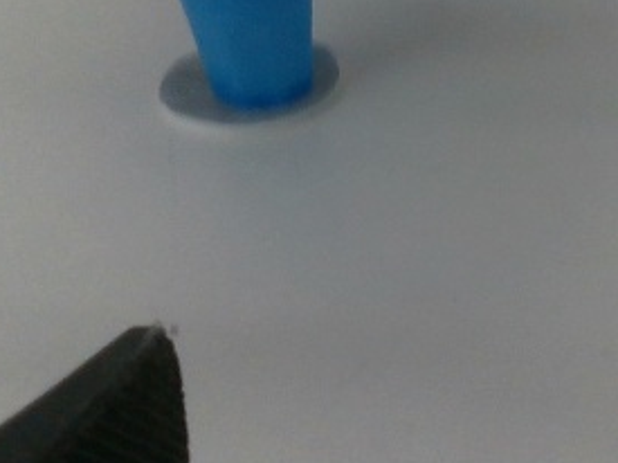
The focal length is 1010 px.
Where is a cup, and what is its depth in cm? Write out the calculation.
Location: (266, 66)
Endpoints: (185, 12), (311, 12)
Apparent span = 311 - 185 = 126 px
Real span: about 5.6 cm
Distance from the camera = focal length * real span / apparent span = 1010 * 5.6 / 126 = 44.9 cm
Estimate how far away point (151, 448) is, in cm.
10.5
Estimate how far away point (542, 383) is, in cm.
33.2
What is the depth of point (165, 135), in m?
0.476
